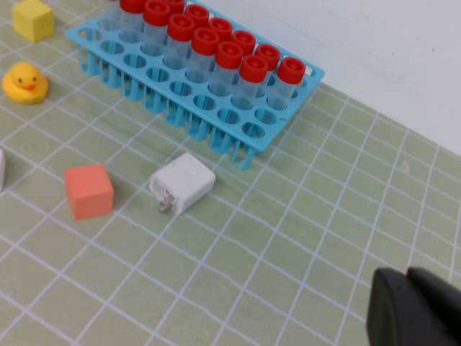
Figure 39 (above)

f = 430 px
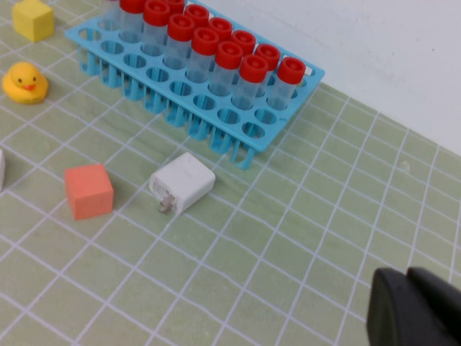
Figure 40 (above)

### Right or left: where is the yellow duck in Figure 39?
left

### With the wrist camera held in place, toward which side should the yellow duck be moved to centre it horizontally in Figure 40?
right

